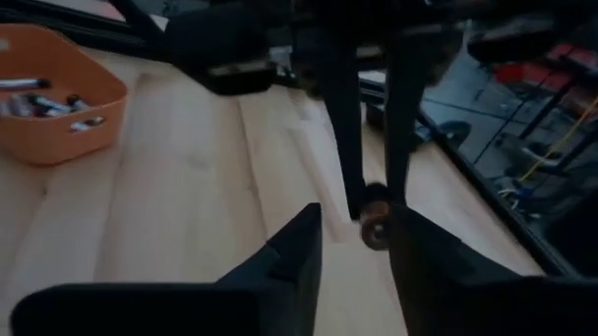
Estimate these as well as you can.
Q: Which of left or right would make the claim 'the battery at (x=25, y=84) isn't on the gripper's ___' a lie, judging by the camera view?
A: Left.
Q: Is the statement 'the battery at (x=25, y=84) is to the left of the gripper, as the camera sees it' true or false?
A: True.
